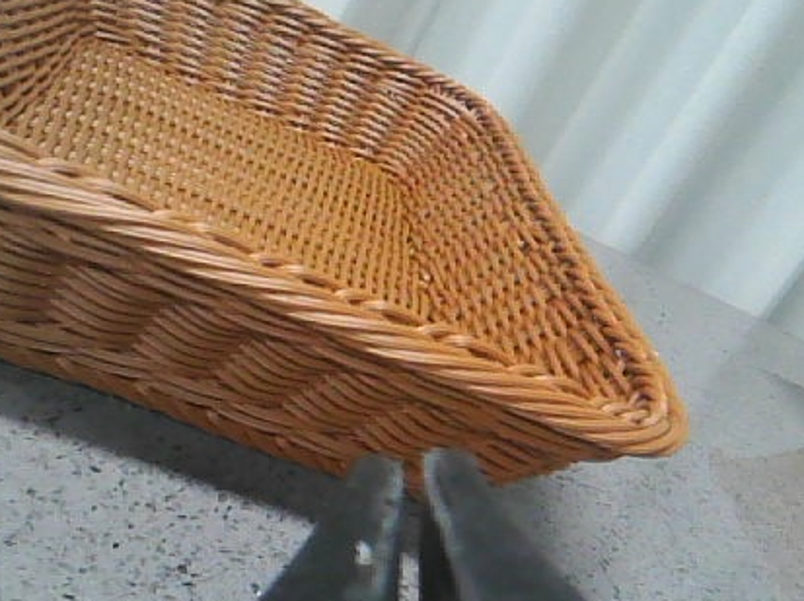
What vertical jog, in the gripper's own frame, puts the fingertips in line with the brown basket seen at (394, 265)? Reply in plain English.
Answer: Shift 2 inches down.
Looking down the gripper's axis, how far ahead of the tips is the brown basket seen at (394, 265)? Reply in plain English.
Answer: Roughly 11 inches.
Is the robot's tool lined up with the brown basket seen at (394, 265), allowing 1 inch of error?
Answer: no
